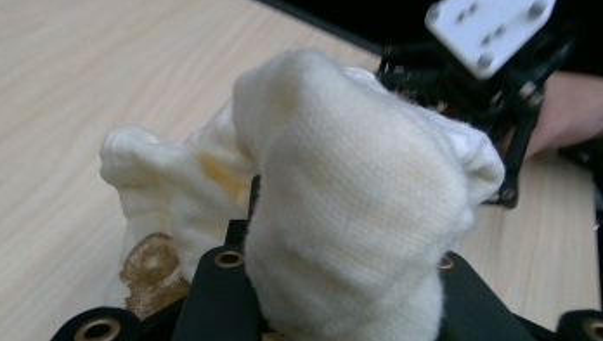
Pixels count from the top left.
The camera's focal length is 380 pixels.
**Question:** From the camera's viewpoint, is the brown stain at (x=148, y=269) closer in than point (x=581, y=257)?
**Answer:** Yes.

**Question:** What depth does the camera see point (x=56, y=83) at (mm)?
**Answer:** 279 mm.

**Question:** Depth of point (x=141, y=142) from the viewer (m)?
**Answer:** 0.153 m.

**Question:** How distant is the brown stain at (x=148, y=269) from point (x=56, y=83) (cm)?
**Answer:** 20.9 cm.

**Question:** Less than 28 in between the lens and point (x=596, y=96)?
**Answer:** Yes.

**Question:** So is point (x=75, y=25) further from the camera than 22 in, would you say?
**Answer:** No.

